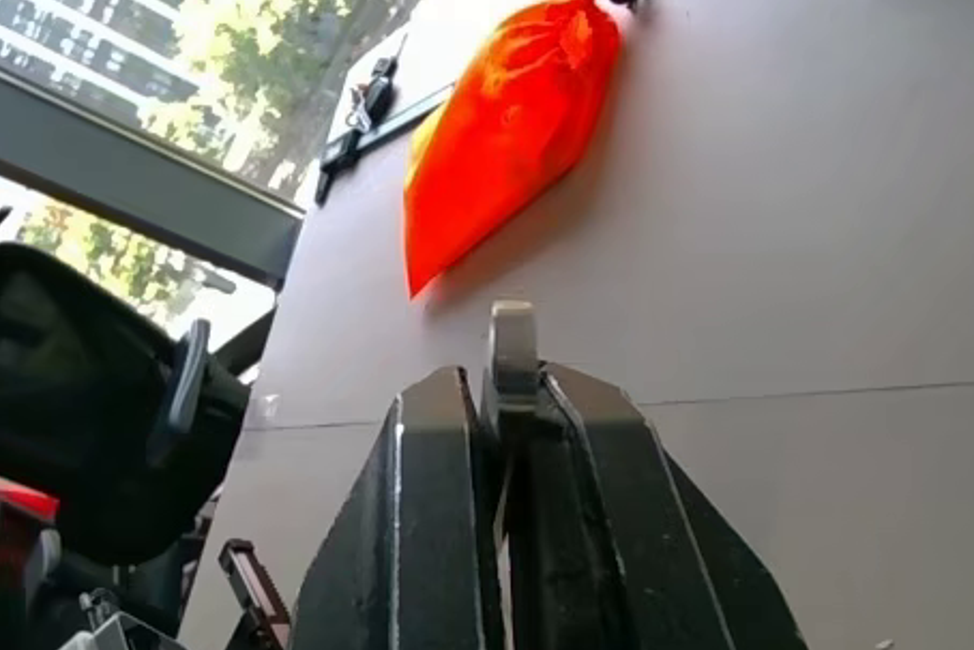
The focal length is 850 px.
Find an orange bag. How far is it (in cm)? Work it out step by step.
Position in the image: (513, 127)
Opposite edges: (489, 37), (595, 120)
Span in the image = sqrt((595 - 489)^2 + (120 - 37)^2) = 135 px
Real span: about 7.5 cm
Distance from the camera = focal length * real span / span in the image = 850 * 7.5 / 135 = 47.2 cm
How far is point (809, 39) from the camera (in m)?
0.364
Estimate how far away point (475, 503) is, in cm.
7.0
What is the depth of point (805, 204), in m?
0.333
